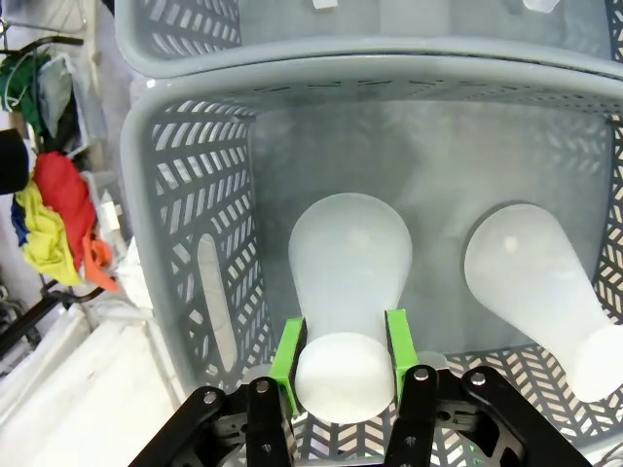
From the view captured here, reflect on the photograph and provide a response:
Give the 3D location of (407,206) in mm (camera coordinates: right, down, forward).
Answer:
(64, -22, 236)

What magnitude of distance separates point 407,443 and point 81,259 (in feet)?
4.317

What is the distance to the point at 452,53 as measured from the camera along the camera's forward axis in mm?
92

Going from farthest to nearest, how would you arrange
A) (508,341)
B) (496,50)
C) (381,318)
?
(508,341) → (381,318) → (496,50)

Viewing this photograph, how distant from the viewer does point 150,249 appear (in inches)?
5.10

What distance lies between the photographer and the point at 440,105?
0.691ft

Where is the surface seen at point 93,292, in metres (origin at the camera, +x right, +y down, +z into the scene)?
(-0.927, 0.225, 1.281)

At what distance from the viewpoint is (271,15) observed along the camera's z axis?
0.199 m

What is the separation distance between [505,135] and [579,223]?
9.9 centimetres

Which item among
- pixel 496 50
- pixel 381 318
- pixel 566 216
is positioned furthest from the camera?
pixel 566 216

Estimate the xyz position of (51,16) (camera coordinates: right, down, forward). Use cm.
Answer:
(-112.3, -95.4, 97.5)

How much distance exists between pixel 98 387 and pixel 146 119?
4.288 feet

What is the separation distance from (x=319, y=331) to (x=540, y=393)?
0.208m

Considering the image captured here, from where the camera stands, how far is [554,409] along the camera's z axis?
0.650 ft

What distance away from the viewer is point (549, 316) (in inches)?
6.03

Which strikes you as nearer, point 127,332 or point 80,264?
point 80,264

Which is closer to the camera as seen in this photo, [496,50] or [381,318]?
[496,50]

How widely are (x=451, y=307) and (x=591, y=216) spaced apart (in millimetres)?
141

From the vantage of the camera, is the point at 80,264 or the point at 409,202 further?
the point at 80,264

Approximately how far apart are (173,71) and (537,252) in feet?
0.674

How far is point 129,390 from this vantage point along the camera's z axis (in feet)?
3.945

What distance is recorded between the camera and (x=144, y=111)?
0.354ft

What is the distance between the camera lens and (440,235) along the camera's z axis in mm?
241
